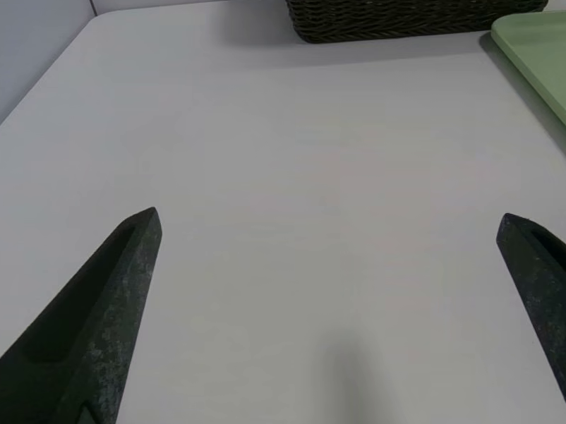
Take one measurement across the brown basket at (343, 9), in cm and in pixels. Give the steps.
True size ≈ 22.6 cm
Edges: (289, 11), (531, 11)
Size in the image = 531 − 289 = 242 px
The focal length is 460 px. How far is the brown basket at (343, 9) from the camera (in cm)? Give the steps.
Distance = focal length × true size / size in the image = 460 × 22.6 / 242 = 43.0 cm
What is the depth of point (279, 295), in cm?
22.4
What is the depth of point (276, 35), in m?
0.468
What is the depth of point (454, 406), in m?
0.177
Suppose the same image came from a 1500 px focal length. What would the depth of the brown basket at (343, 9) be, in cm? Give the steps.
Distance = focal length × true size / size in the image = 1500 × 22.6 / 242 = 140.1 cm
